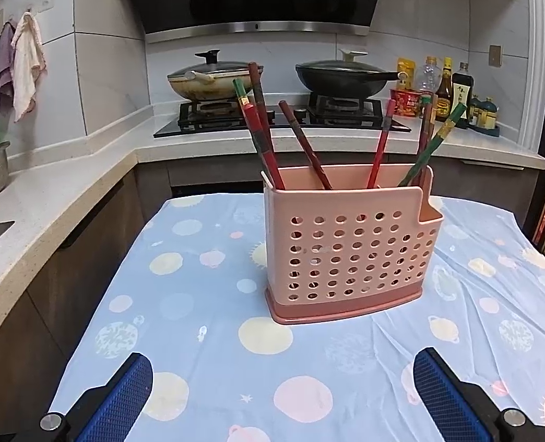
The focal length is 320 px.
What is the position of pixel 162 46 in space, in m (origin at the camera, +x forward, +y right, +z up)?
(1.154, -0.457, 0.744)

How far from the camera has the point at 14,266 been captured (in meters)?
0.32

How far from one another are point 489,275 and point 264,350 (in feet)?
1.09

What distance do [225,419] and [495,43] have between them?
1551mm

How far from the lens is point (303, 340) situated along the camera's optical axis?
29.8 cm

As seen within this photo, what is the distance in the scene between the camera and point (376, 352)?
27.9 centimetres

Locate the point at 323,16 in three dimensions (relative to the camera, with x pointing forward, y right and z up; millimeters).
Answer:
(1066, 192, 811)

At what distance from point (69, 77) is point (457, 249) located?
0.96 metres

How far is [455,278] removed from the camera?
37.5 centimetres

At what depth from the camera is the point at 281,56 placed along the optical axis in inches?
47.67

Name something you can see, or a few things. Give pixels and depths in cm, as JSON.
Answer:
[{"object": "pink perforated utensil holder", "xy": [350, 254], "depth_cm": 29.0}]

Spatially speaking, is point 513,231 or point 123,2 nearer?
point 513,231

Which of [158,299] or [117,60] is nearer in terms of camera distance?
[158,299]

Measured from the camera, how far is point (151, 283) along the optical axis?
0.38 m

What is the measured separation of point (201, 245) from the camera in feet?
1.48

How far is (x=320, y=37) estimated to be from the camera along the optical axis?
1175 mm

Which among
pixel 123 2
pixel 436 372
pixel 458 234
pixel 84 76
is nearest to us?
pixel 436 372

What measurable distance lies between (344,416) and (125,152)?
2.520 feet
